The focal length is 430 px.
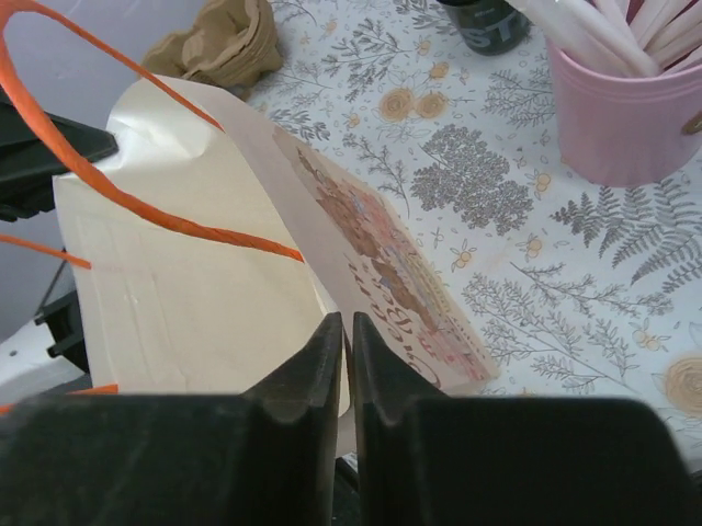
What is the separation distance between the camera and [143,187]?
266 millimetres

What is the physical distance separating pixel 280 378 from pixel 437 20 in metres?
0.484

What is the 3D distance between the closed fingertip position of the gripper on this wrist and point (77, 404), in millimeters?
117

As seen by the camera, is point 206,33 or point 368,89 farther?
point 206,33

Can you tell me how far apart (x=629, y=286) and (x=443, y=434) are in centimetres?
36.7

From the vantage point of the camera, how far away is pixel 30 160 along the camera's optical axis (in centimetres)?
25.3

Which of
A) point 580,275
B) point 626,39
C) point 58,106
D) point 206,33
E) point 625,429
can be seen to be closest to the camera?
point 625,429

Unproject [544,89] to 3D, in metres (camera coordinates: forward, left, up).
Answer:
(0.394, -0.178, 0.165)

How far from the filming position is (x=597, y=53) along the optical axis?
24.4cm

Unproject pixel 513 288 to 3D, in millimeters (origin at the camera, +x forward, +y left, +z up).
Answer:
(376, -142, -18)

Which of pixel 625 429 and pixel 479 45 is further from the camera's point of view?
pixel 479 45

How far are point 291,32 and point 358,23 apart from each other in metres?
0.103

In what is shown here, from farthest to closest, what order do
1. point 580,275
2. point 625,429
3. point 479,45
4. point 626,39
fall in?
point 479,45 → point 580,275 → point 626,39 → point 625,429

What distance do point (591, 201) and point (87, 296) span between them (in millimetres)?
376

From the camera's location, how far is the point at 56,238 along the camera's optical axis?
705 millimetres

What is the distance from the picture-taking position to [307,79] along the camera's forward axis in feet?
1.757

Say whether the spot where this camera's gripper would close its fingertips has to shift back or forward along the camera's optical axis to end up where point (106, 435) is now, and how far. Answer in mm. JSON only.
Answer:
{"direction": "back", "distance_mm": 117}

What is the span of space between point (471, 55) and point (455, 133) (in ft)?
0.276

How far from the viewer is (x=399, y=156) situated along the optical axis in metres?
0.454

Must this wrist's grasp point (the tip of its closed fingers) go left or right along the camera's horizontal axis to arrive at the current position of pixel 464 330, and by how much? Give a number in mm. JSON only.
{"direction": "right", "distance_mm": 102}

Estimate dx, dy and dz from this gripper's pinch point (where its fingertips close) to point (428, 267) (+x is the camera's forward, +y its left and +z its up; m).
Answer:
(0.263, -0.075, 0.019)

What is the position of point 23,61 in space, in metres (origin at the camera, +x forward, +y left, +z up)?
(0.552, 0.424, 0.267)

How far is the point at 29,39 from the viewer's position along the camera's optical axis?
0.545 meters

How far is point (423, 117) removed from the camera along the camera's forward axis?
1.470ft

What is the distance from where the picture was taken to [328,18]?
53.7 cm

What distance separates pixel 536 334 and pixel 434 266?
10.9 cm
